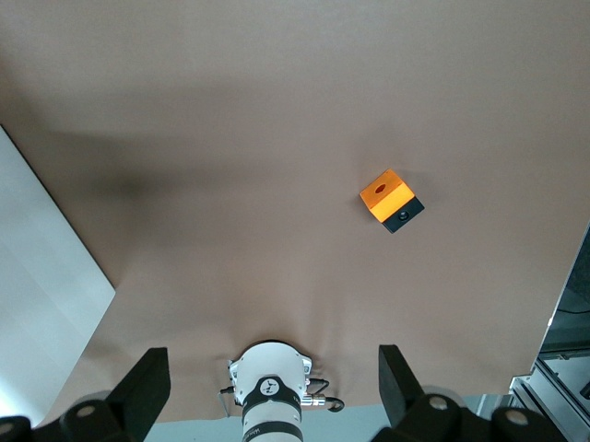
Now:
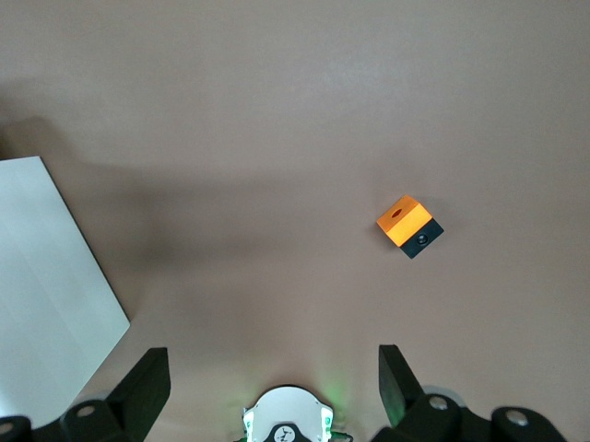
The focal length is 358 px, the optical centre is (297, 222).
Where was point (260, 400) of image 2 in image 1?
[245, 354]
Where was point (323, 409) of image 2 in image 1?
[303, 360]
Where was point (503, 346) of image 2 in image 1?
[466, 304]
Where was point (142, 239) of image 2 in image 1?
[122, 210]
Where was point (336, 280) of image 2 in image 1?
[319, 248]
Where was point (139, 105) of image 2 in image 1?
[110, 69]
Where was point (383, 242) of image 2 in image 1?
[366, 214]
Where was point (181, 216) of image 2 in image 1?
[162, 188]
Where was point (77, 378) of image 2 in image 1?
[72, 352]
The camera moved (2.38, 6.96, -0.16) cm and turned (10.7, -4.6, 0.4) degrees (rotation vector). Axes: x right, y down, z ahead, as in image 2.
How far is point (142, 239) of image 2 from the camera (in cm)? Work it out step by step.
Match in image 1: (122, 210)
Lens distortion: small
Without the rotation = (122, 210) rotated by (-10.7, 4.6, -0.4) degrees = (155, 278)
Parallax in y = 278 - 239 = 39 px
Pixels from centre = 278 - 222 = 56 px
Depth = (focal length × move down - pixels from centre × move ahead) / parallax = (358 × 6.96 - 56 × (-0.16)) / 39 = (2491.68 - (-8.96)) / 39 = 2500.64 / 39 = 64.1 cm
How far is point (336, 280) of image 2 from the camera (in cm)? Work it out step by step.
Match in image 1: (319, 248)
Lens distortion: small
Without the rotation = (319, 248) rotated by (-10.7, 4.6, -0.4) degrees = (350, 317)
Parallax in y = 317 - 280 = 37 px
Pixels from centre = 317 - 222 = 95 px
Depth = (focal length × move down - pixels from centre × move ahead) / parallax = (358 × 6.96 - 95 × (-0.16)) / 37 = (2491.68 - (-15.2)) / 37 = 2506.88 / 37 = 67.8 cm
